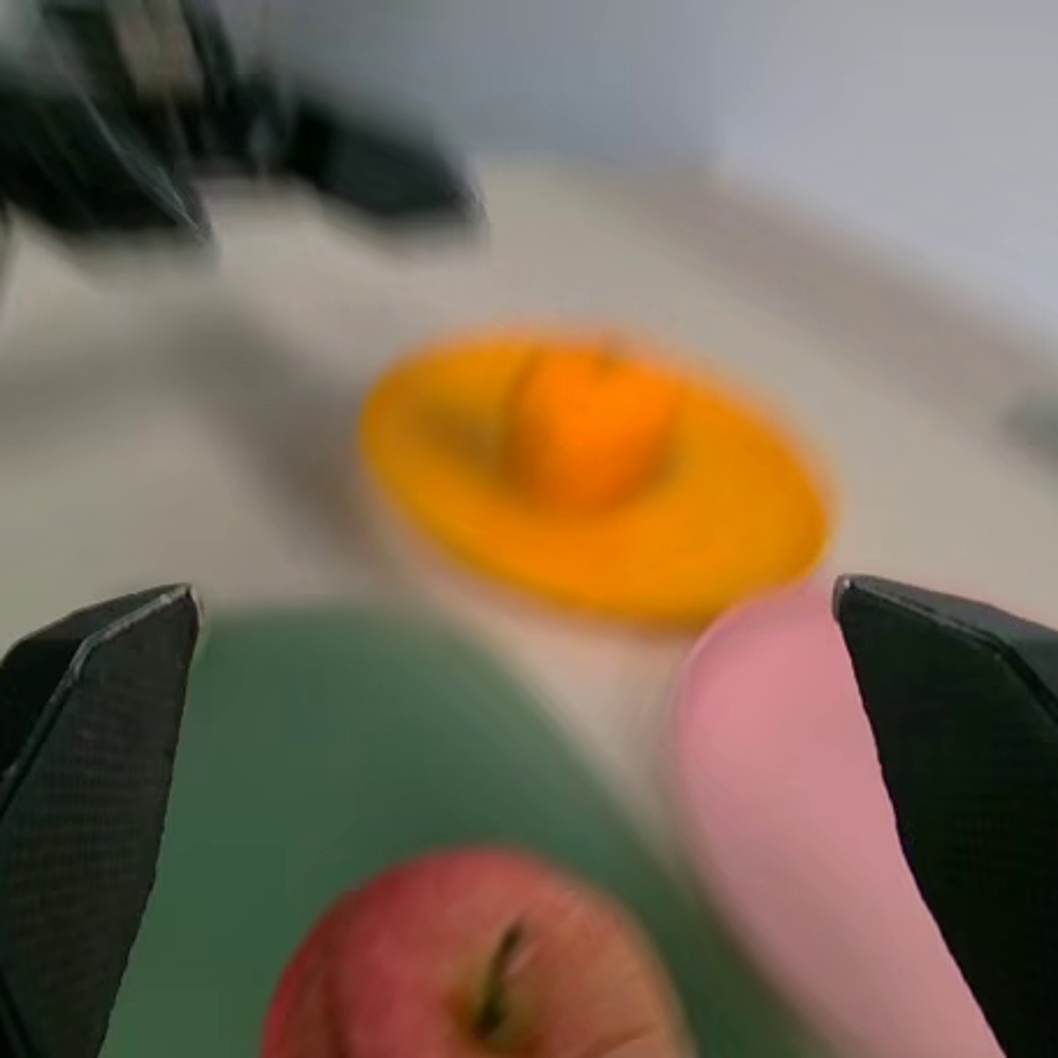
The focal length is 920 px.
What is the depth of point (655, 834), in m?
0.258
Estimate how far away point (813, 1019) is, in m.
0.216
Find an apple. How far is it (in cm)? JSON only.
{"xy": [472, 984], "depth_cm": 15.5}
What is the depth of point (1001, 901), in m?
0.072
